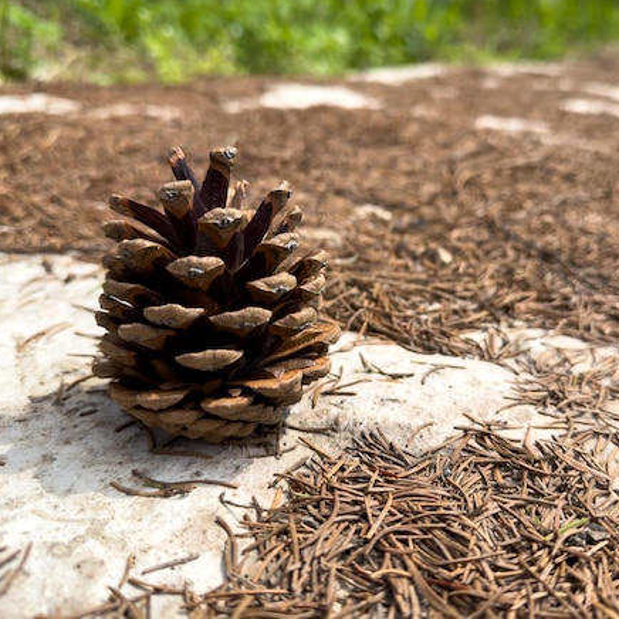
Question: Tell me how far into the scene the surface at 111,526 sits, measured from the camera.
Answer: about 18 cm

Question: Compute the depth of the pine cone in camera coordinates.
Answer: about 19 cm

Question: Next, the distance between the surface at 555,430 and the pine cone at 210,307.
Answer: about 9 cm

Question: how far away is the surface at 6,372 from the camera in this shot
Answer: about 22 cm

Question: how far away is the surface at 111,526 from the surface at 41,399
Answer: about 5 cm

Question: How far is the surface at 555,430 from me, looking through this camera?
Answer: about 21 cm

